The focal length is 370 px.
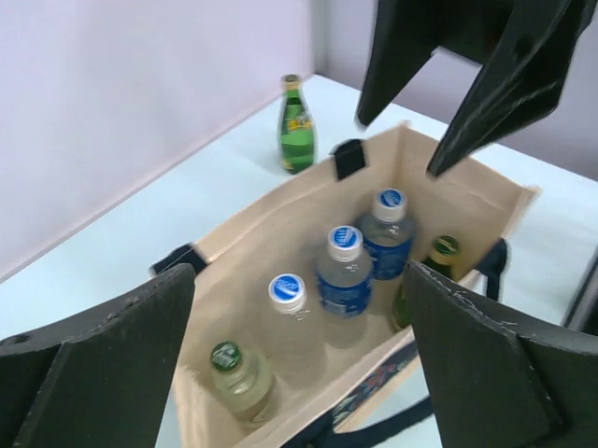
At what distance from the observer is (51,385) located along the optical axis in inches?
2.59

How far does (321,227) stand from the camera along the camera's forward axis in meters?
0.397

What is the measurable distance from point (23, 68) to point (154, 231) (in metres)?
0.295

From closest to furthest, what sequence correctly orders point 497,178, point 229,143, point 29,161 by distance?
point 497,178, point 29,161, point 229,143

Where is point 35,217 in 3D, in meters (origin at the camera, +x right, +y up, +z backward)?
(-0.446, 0.015, -0.604)

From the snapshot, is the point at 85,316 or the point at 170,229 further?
the point at 170,229

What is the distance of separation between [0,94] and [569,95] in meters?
0.898

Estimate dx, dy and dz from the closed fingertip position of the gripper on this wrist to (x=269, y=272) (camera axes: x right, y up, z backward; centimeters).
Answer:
(-3.3, -3.0, -23.5)

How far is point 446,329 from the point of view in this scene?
107 mm

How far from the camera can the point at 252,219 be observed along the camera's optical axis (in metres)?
0.325

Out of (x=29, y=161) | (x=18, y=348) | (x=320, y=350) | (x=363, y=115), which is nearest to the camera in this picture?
(x=18, y=348)

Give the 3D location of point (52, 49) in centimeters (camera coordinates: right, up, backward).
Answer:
(-35.5, 25.3, -51.5)

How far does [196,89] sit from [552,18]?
678 millimetres

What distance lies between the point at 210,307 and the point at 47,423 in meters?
0.274

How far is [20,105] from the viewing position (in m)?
0.517

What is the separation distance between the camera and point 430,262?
378 mm

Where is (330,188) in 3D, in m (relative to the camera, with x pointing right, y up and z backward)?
(0.028, 0.039, -0.364)

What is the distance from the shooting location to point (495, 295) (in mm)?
304

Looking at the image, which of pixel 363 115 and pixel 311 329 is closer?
pixel 363 115

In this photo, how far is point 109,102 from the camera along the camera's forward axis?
0.608 meters

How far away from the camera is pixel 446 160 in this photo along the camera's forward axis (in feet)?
0.692

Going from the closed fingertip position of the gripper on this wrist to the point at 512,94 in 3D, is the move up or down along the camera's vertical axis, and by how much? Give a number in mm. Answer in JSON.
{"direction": "up", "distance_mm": 89}

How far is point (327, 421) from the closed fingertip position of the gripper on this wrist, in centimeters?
12.8

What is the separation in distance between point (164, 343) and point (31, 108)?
580 mm

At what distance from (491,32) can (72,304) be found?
624 mm

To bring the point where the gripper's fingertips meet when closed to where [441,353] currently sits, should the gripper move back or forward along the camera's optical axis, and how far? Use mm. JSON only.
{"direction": "back", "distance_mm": 39}
